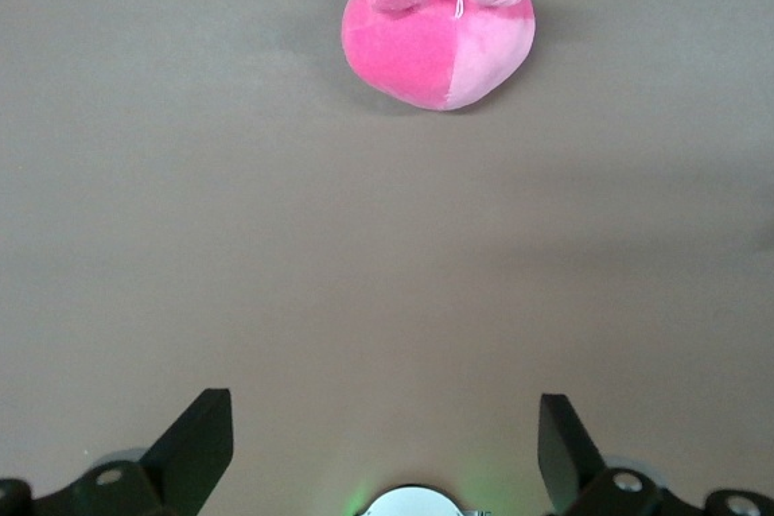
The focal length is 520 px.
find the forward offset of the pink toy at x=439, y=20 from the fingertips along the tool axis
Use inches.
Around 11.4 in.
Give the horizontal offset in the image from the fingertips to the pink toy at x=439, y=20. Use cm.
Right: 2.7 cm.
